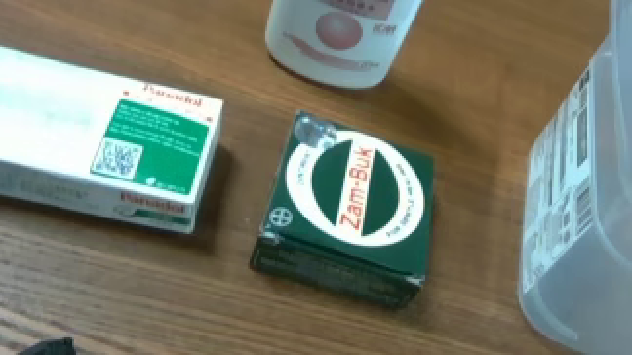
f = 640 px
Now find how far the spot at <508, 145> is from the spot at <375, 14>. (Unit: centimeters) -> 10.2 cm.
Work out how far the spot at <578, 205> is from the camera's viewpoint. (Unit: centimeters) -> 21.1 cm.
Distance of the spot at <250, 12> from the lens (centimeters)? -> 32.9 cm.
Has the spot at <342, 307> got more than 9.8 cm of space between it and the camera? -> Yes.
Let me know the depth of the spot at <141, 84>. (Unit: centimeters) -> 24.5 cm.
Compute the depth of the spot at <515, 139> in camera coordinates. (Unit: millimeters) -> 321 mm.
